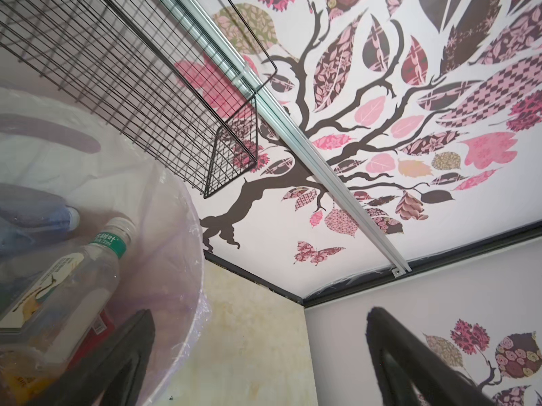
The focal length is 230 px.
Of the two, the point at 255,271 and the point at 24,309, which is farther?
the point at 255,271

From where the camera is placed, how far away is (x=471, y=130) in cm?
46.2

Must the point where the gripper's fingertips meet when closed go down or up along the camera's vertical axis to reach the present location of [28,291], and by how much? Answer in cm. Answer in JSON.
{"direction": "down", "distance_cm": 3.1}

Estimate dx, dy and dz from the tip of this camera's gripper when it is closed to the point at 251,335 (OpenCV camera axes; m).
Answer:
(-0.052, 0.318, 0.591)

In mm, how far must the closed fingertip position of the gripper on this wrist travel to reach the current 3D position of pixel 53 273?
252

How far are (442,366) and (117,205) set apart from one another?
36.0 cm

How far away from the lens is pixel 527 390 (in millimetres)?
609

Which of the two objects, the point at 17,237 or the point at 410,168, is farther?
the point at 410,168

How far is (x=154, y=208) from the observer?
0.976 ft

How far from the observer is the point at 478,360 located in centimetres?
67.9

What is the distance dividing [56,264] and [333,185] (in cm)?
46.3

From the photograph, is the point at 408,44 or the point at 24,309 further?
the point at 408,44

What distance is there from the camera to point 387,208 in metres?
0.641

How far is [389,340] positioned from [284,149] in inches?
16.44

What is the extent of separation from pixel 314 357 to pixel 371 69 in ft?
3.146

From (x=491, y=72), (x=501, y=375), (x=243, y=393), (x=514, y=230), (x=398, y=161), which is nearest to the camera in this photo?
(x=491, y=72)

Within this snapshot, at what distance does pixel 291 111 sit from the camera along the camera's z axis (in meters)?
0.408

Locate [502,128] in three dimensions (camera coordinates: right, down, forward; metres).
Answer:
(0.452, -0.138, 0.465)

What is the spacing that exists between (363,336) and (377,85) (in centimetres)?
81.5

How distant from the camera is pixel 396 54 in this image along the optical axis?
35.1 cm

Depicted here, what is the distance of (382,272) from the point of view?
91.5 cm

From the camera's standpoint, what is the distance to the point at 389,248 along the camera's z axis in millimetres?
715

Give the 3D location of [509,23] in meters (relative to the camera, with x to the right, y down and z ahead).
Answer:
(0.338, -0.239, 0.331)

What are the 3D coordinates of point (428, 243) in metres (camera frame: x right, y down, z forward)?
(0.512, 0.122, 0.781)

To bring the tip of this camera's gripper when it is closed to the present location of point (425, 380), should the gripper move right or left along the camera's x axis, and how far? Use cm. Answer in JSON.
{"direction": "right", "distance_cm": 4.9}

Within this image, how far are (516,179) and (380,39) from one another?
20.57 inches

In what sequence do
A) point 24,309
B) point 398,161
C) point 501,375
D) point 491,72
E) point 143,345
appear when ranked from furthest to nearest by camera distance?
point 501,375 > point 398,161 > point 491,72 > point 24,309 > point 143,345
